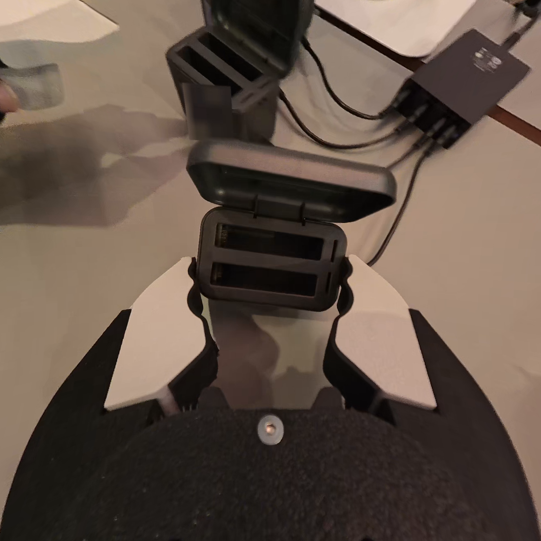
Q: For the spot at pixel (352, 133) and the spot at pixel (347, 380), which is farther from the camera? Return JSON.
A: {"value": "spot at pixel (352, 133)"}
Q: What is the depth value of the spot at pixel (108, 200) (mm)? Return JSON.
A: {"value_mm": 180}
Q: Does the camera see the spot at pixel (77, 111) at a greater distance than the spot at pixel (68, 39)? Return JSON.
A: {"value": true}
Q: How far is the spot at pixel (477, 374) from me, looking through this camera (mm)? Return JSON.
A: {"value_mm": 161}
